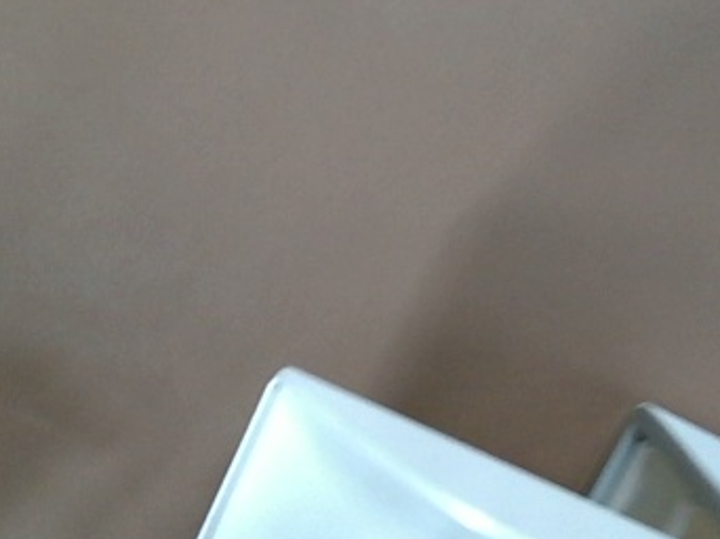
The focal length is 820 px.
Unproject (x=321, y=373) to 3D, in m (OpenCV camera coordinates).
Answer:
(-0.020, 0.055, 0.435)

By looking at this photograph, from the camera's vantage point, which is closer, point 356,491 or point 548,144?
point 356,491

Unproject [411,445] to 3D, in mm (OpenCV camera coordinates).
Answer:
(17, 55, 256)

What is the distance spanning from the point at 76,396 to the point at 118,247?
85 millimetres

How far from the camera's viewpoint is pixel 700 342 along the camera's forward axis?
1.375ft

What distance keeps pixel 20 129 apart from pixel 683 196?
0.335 meters

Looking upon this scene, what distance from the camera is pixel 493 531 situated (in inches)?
9.05

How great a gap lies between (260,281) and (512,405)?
14.9cm

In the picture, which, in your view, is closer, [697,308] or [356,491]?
[356,491]

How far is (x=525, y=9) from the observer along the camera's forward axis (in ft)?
1.285

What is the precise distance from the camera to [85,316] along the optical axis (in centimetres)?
43.5

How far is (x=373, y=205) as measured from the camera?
0.416m

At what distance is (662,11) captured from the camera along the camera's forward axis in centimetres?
38.7

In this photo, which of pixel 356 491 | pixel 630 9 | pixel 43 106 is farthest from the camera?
pixel 43 106

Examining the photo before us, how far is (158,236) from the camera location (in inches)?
16.73

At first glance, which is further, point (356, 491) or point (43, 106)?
point (43, 106)

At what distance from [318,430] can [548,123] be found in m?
0.209

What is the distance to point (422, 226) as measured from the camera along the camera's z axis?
416mm

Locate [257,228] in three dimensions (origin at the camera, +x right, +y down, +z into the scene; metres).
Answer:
(-0.051, -0.021, 0.421)

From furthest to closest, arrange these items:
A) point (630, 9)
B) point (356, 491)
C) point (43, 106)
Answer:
point (43, 106)
point (630, 9)
point (356, 491)

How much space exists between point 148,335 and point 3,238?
8.7 cm

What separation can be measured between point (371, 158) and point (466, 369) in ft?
0.398

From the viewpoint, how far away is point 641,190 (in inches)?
15.97
